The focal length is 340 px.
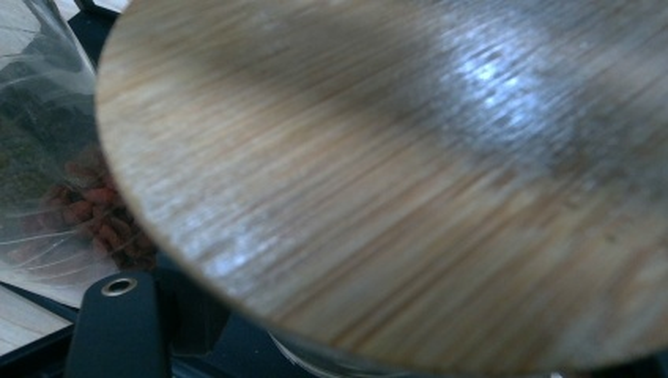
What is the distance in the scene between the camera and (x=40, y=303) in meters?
0.179

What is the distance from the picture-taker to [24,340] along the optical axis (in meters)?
0.170

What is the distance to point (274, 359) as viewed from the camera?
15.9 centimetres

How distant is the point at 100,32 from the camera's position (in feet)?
0.922

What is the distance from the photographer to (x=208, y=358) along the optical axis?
0.518 feet
